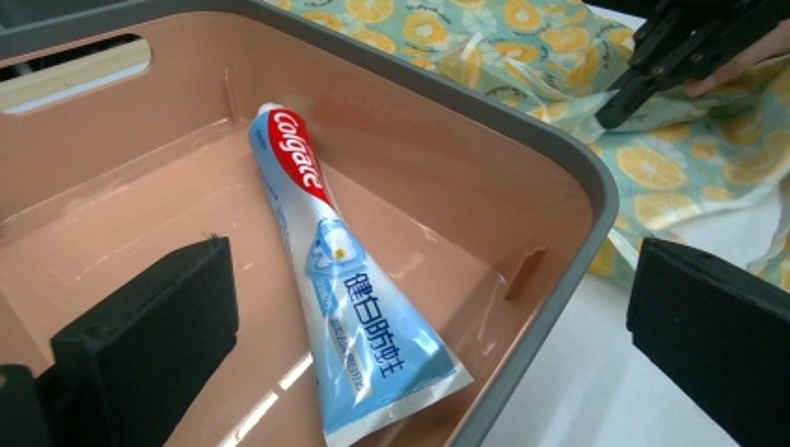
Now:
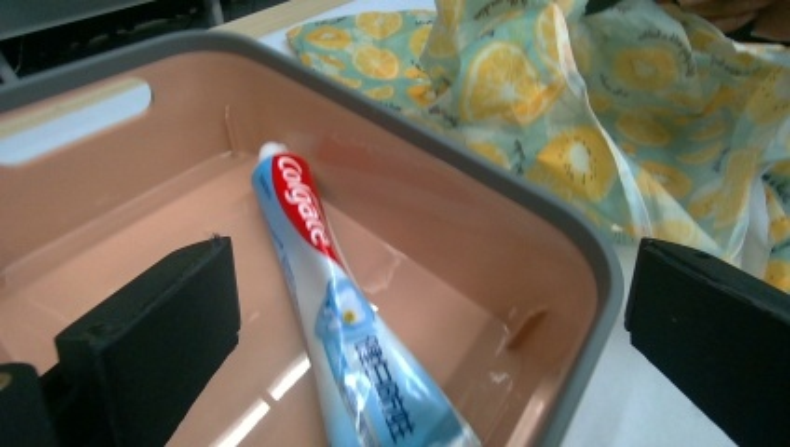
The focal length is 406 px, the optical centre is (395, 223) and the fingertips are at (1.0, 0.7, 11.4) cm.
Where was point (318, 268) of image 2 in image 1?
[310, 210]
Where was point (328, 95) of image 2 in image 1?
[323, 46]
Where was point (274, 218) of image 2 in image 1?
[269, 170]
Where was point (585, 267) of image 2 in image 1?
[581, 195]
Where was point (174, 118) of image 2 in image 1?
[173, 79]
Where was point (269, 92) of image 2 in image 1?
[266, 50]
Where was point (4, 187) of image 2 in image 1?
[5, 134]
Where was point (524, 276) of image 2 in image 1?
[520, 218]
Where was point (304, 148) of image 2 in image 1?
[302, 109]
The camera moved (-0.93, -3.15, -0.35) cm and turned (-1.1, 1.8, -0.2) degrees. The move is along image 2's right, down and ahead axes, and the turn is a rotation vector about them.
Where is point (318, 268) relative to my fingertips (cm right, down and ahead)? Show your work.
In image 1: (310, 210)
Lens distortion: small
With the camera's turn undone = (310, 210) rotated by (1.1, -1.8, 0.2) degrees = (297, 202)
Parallax in y = 202 - 268 = -66 px
Pixels from centre = 202 - 223 = -21 px
Depth = (focal length * move down - pixels from centre * move ahead) / parallax = (406 * (-3.15) - (-21) * (-0.35)) / (-66) = (-1278.9 - 7.35) / (-66) = -1286.25 / (-66) = 19.5 cm
Right of the camera = (x - centre x) * depth / focal length = (318 - 395) * 19.5 / 406 = -3.7 cm
Down from the camera = (y - centre y) * depth / focal length = (268 - 223) * 19.5 / 406 = 2.2 cm
Offset = (right, down, depth) - fingertips = (-3.7, 2.2, 19.5) - (1.0, 0.7, 11.4) = (-4.7, 1.5, 8.1) cm
Would the fingertips close on that exact spot? no
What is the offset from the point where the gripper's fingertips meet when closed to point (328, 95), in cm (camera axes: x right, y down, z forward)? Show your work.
In image 1: (323, 46)
Lens distortion: small
With the camera's turn undone = (323, 46) rotated by (1.1, -1.8, 0.2) degrees = (310, 35)
Parallax in y = 35 - 95 = -60 px
Pixels from centre = 35 - 223 = -188 px
Depth = (focal length * move down - pixels from centre * move ahead) / parallax = (406 * (-3.15) - (-188) * (-0.35)) / (-60) = (-1278.9 - 65.8) / (-60) = -1344.7 / (-60) = 22.4 cm
Right of the camera = (x - centre x) * depth / focal length = (328 - 395) * 22.4 / 406 = -3.7 cm
Down from the camera = (y - centre y) * depth / focal length = (95 - 223) * 22.4 / 406 = -7.1 cm
Offset = (right, down, depth) - fingertips = (-3.7, -7.1, 22.4) - (1.0, 0.7, 11.4) = (-4.7, -7.8, 11.0) cm
Would the fingertips close on that exact spot? no
